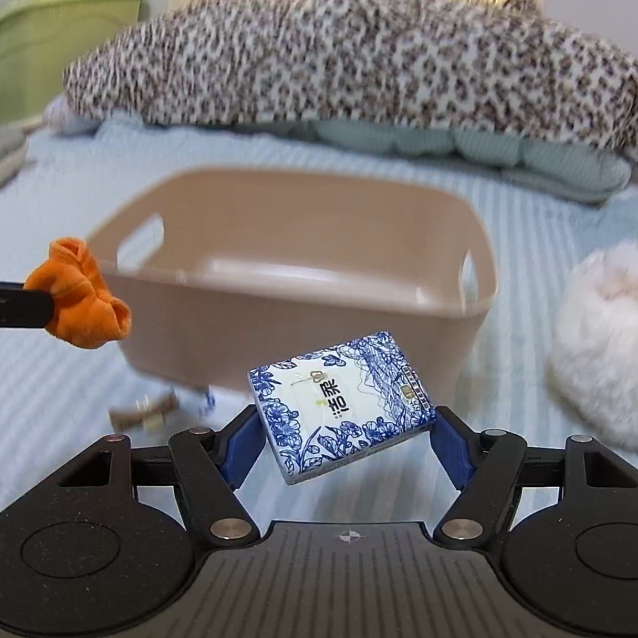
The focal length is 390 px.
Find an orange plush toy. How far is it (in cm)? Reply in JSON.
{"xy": [90, 319], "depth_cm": 15.7}
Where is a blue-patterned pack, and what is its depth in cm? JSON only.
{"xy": [332, 406], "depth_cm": 12.8}
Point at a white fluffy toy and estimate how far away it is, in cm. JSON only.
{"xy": [635, 349], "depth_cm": 24.6}
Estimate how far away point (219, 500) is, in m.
0.066
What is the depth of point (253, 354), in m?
0.237
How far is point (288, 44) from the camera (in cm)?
62.3
